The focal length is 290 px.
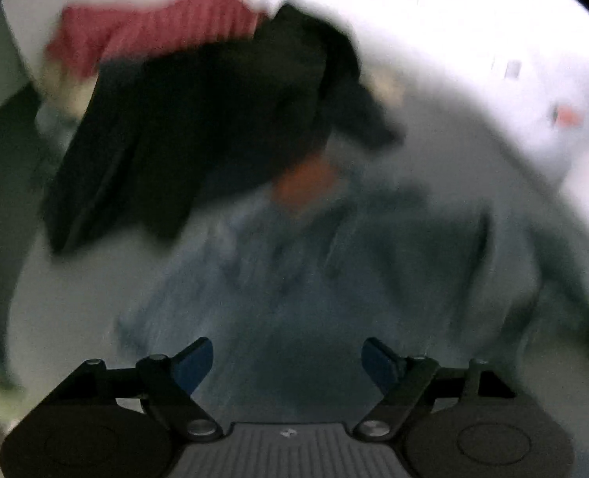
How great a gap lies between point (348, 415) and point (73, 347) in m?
0.258

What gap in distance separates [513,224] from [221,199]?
1.083 ft

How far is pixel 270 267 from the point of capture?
0.255 metres

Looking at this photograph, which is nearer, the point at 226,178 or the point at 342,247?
the point at 342,247

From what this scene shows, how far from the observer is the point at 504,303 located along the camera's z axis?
21.2 centimetres

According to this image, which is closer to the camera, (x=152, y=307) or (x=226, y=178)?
(x=152, y=307)

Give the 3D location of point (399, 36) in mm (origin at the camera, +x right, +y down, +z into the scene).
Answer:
(205, -396, 433)

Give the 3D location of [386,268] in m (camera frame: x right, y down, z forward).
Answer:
(0.081, 0.025, 0.247)

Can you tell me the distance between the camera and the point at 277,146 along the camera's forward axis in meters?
0.313

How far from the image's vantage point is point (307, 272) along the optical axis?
0.253 m

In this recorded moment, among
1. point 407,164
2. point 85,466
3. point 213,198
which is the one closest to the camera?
point 85,466

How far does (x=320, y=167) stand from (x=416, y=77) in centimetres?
39.1

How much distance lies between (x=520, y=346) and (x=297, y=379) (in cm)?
20.7

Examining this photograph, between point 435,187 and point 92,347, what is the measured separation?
437mm

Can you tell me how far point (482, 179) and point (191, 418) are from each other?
0.472 meters

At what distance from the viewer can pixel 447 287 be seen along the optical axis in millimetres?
240

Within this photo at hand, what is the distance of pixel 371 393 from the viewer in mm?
187

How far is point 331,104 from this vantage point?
1.284 feet

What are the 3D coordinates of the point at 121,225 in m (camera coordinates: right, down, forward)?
(-0.182, -0.018, 0.268)

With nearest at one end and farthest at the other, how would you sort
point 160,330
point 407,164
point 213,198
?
point 160,330, point 213,198, point 407,164

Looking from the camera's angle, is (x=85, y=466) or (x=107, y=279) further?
(x=107, y=279)

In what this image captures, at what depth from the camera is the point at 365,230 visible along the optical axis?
0.846 feet

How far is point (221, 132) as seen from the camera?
0.291 metres
